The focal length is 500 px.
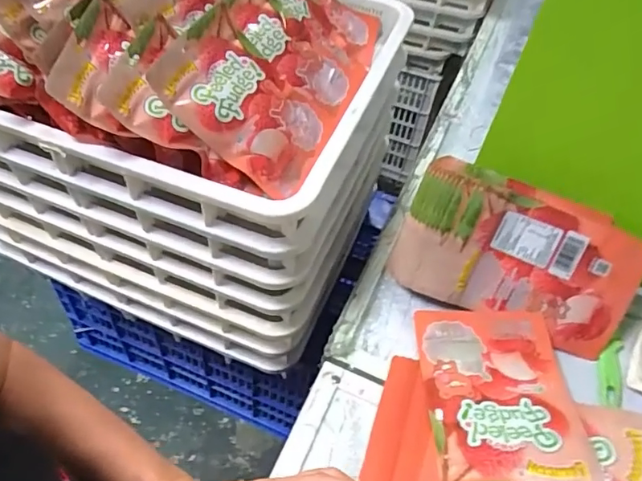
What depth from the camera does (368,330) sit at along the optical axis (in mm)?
656

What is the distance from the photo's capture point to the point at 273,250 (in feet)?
1.851

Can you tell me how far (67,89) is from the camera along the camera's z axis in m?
0.481

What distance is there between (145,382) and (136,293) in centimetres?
55.1

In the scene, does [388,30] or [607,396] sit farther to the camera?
[388,30]

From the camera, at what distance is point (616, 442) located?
541 millimetres

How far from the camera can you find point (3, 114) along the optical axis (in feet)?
1.859

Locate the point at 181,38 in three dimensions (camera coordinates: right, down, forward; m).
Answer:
(-0.157, -0.227, 0.549)

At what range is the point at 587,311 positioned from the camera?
0.642 m

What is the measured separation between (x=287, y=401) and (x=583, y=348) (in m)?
0.594

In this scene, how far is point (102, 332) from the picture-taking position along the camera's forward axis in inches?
45.17

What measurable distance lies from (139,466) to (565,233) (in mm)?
533

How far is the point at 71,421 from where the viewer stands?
39.3 cm

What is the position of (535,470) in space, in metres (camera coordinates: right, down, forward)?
(0.210, 0.227, 0.522)

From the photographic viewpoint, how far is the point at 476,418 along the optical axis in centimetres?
55.2

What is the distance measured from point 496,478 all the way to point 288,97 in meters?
0.466

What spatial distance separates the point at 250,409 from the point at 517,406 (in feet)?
2.371

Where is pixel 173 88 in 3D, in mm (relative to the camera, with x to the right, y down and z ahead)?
(-158, -162, 521)

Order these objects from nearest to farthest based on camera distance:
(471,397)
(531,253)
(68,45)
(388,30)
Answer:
(68,45), (471,397), (531,253), (388,30)

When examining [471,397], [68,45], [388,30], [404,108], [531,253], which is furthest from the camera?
[404,108]

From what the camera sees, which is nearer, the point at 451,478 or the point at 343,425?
the point at 451,478

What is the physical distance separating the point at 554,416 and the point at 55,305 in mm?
1307
